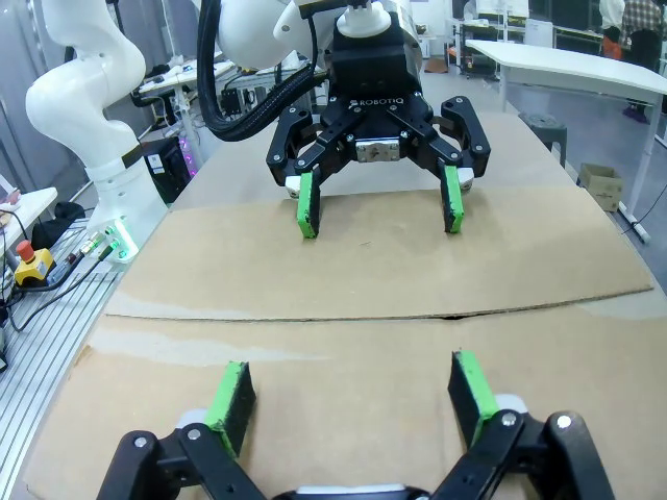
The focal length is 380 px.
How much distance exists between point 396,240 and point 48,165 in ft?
11.147

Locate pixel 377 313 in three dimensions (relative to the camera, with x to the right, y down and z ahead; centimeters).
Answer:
(2.2, 2.7, 19.0)

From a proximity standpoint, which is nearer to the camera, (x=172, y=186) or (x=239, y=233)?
(x=239, y=233)

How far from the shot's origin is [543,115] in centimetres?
190.1

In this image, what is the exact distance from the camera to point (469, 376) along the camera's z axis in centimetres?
11.1

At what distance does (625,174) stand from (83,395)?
9.959ft

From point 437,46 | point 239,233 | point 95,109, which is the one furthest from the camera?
point 437,46

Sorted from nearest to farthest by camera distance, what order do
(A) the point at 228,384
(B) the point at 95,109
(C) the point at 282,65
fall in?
(A) the point at 228,384 < (B) the point at 95,109 < (C) the point at 282,65

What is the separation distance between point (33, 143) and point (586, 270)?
11.143ft

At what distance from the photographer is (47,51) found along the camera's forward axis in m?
1.937

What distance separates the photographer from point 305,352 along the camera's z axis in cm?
15.7

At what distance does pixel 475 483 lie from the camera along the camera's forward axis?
75mm

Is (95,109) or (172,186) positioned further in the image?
(172,186)

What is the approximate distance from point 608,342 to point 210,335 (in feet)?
0.614

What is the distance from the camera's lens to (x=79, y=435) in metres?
0.134

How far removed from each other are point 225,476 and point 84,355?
0.154m

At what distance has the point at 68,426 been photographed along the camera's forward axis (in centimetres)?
14.2

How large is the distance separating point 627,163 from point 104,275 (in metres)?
3.275

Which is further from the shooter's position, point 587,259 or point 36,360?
point 36,360

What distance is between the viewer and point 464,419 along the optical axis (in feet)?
0.368

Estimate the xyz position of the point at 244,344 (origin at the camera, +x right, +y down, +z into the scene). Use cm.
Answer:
(-4.1, 3.8, 16.3)

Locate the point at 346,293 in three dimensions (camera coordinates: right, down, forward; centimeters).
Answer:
(0.6, 1.8, 20.3)

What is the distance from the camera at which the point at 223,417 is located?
10.4 cm
